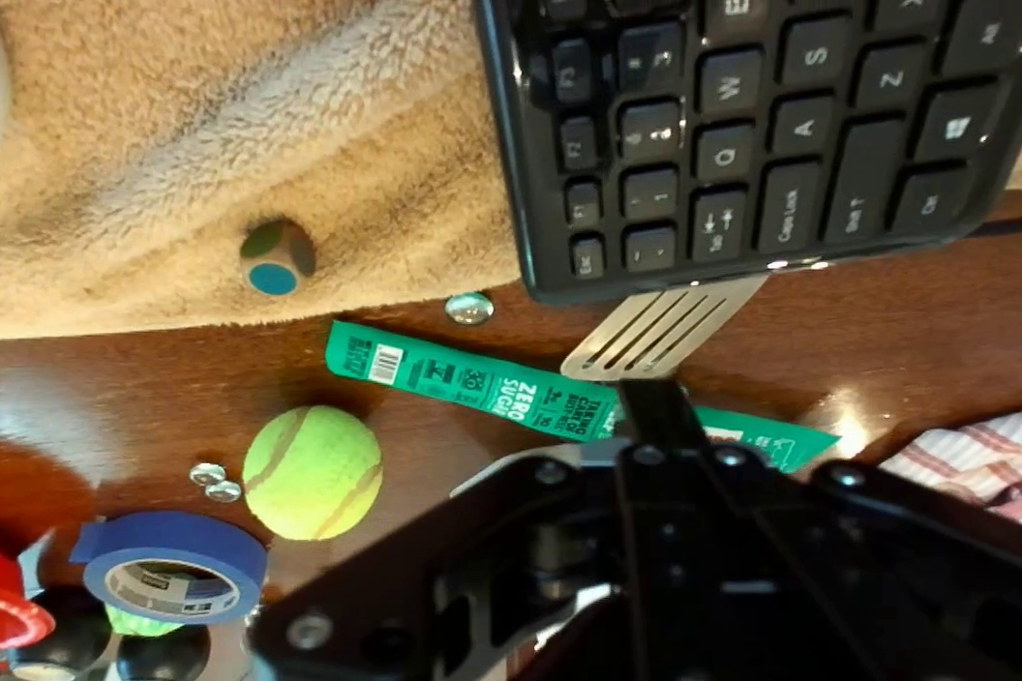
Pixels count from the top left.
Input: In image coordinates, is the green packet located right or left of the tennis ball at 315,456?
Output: right
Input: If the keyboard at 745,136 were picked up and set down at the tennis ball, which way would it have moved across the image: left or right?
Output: left
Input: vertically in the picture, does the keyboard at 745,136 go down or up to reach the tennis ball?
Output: down
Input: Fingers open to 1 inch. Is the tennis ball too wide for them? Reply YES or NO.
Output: YES
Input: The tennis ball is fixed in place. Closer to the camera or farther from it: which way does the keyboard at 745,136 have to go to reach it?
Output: farther
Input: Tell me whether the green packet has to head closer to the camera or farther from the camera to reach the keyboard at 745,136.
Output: closer
